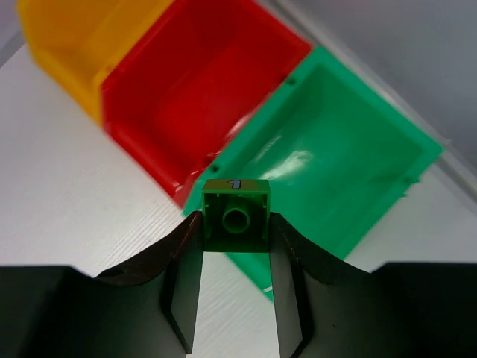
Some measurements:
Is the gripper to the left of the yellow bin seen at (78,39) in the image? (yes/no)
no
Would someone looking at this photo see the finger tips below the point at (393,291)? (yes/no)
no
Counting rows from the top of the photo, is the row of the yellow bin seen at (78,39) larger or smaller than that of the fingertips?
smaller
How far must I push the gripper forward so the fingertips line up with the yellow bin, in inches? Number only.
10.0
